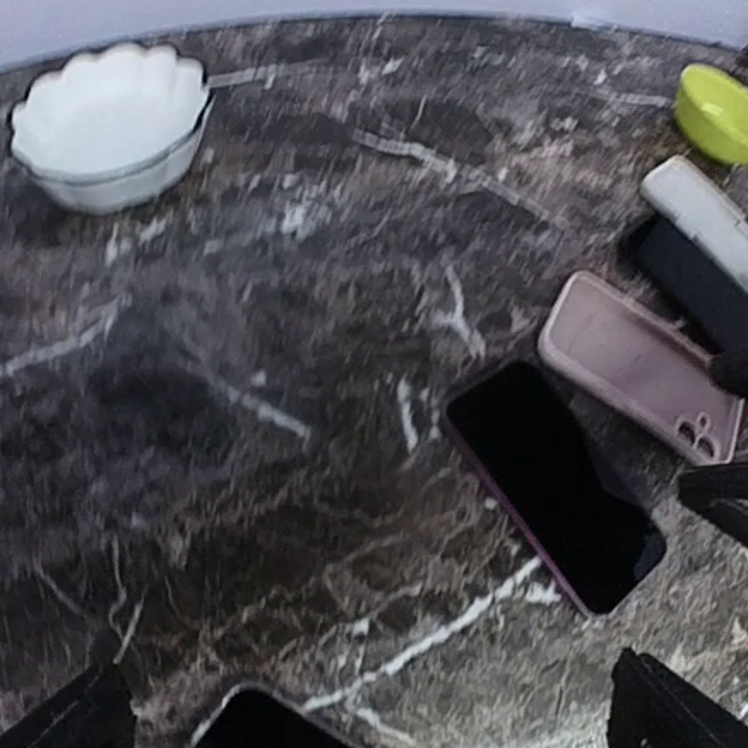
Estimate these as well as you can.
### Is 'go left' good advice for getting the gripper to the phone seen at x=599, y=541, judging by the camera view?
no

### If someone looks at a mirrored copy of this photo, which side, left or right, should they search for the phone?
left

